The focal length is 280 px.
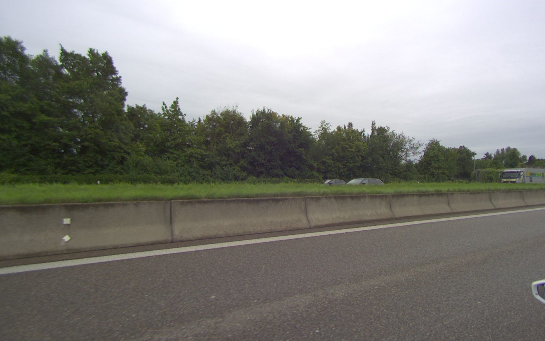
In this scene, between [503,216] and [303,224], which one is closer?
[303,224]

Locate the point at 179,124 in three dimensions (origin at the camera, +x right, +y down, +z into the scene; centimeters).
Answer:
(-1277, -614, 3749)

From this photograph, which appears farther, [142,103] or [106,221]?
[142,103]

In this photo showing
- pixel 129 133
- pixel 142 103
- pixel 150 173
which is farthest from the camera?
pixel 142 103

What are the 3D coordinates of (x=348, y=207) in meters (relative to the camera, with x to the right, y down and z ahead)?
(2.23, 1.01, 8.44)

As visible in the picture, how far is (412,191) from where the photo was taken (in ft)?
33.5

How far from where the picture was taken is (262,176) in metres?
40.7

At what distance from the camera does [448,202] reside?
11294 millimetres

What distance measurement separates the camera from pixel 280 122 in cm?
4149

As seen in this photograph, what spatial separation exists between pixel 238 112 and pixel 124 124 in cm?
1563

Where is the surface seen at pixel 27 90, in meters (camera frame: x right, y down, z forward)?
(-25.93, -8.25, 29.38)

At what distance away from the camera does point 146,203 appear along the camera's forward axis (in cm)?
566

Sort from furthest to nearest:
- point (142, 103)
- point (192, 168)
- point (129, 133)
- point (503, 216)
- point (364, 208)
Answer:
point (142, 103) > point (129, 133) > point (192, 168) > point (503, 216) > point (364, 208)

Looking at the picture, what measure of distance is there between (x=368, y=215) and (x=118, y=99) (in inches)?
1434

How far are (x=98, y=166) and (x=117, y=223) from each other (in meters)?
30.0

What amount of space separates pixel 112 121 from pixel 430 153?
65091mm

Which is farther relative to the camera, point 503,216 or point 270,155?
point 270,155

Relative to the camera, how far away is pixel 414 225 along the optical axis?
798 centimetres

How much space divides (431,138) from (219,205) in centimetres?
7803

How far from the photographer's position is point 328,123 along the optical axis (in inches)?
2022

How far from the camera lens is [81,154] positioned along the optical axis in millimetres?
33677

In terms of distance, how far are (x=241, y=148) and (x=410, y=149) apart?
126ft

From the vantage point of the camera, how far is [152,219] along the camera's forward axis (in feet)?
18.6
